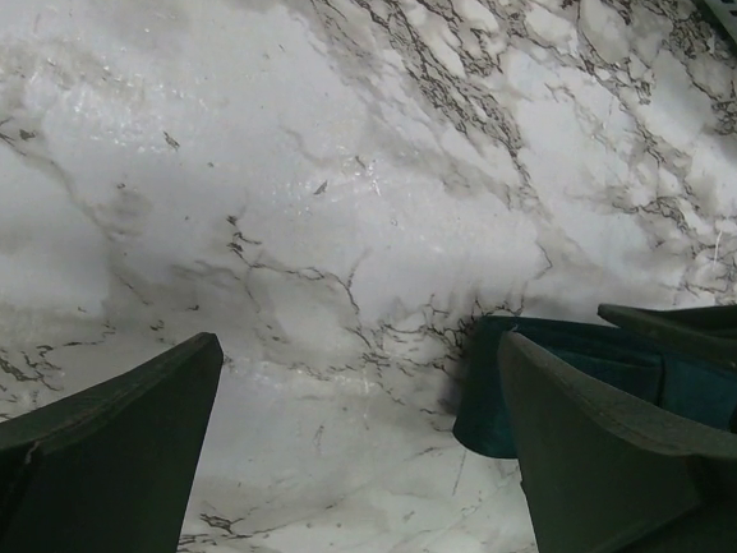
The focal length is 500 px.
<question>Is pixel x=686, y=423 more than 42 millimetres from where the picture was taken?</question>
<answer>Yes.</answer>
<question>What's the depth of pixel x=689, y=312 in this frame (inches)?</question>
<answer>Its depth is about 8.2 inches.</answer>
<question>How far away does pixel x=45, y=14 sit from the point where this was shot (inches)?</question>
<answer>Maybe 6.0 inches.</answer>
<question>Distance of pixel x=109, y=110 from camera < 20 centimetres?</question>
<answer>Yes.</answer>
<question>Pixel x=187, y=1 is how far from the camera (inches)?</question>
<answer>I'd say 6.5 inches.</answer>
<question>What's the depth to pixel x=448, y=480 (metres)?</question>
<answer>Its depth is about 0.251 metres.</answer>
